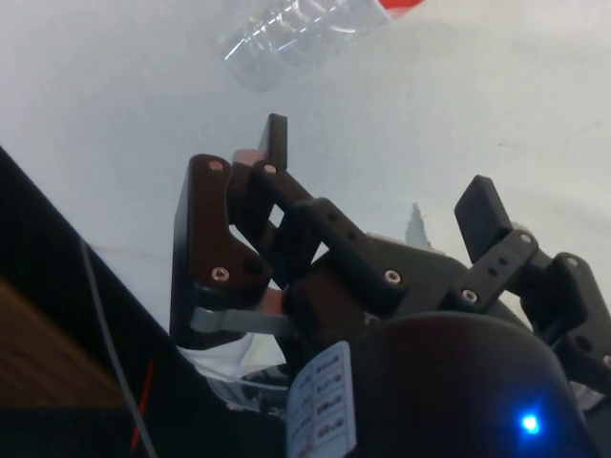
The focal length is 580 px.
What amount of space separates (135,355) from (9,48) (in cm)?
77.8

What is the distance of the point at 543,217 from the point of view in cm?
57.4

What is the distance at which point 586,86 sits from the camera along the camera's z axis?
1.485 ft

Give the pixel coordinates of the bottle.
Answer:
(296, 32)

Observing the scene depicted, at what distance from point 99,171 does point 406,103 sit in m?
0.297

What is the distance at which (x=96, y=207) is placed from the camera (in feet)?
1.983

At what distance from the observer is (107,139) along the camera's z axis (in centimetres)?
52.8

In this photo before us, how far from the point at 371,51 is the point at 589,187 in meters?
0.251

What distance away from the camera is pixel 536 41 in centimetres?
42.5

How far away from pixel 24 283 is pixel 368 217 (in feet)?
1.743

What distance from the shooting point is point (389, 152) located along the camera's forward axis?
1.700 ft

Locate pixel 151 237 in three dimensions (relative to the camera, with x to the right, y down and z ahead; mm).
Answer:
(-171, -3, 639)

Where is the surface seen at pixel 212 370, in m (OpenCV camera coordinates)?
(-0.143, 0.197, 0.875)

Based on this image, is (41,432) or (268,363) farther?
(41,432)

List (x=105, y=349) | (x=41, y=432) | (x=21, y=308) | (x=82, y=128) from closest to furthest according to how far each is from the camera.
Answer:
(x=82, y=128), (x=21, y=308), (x=105, y=349), (x=41, y=432)

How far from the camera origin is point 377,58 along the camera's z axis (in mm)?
444

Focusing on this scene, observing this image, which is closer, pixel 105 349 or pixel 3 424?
pixel 105 349

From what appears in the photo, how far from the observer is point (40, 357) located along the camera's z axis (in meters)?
0.970
